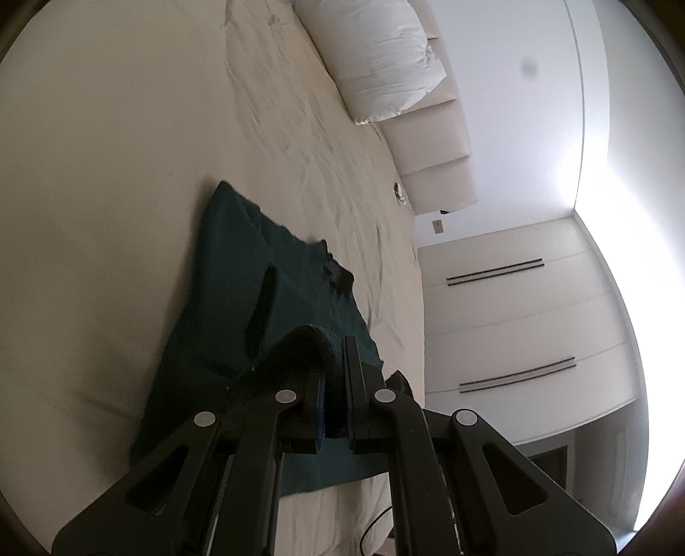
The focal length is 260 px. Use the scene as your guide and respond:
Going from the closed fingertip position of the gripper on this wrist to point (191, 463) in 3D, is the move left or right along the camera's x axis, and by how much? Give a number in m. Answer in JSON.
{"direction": "left", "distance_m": 0.036}

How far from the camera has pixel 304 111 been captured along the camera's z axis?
505 mm

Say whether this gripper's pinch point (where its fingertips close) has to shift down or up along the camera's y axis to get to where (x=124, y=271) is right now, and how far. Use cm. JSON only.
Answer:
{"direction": "up", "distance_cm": 3.7}

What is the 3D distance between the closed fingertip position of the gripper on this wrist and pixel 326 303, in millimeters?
280

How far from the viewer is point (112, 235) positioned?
0.136 meters

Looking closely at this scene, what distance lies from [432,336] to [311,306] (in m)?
2.228

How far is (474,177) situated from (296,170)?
77.85 inches

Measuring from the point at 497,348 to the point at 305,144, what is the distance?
2.292m

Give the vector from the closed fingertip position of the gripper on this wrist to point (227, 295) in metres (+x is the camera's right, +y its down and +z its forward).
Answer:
(-0.100, -0.015, 0.099)

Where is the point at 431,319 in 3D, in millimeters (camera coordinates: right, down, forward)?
(923, 437, 2411)

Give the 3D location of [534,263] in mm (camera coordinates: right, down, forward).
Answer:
(2046, -116, 2151)

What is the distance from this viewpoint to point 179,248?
0.644ft

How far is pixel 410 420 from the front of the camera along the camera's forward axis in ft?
0.207

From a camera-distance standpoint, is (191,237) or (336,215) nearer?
(191,237)

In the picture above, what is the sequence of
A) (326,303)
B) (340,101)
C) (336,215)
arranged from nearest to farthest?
(326,303) < (336,215) < (340,101)

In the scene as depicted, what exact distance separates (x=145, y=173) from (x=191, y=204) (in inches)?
2.22

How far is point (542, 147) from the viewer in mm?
1586

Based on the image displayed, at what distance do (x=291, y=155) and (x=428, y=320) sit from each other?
2314mm

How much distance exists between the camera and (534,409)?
1490 mm

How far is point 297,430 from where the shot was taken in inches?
2.56

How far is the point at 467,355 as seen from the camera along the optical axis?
2.066 meters

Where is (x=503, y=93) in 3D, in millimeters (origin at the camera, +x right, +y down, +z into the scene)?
(1238, -1338, 1303)

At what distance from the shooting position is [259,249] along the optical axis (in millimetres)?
287

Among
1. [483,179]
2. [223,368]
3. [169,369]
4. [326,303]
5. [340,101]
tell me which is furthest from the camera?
[483,179]

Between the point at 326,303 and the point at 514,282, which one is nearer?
the point at 326,303

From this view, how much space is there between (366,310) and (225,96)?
1.745ft
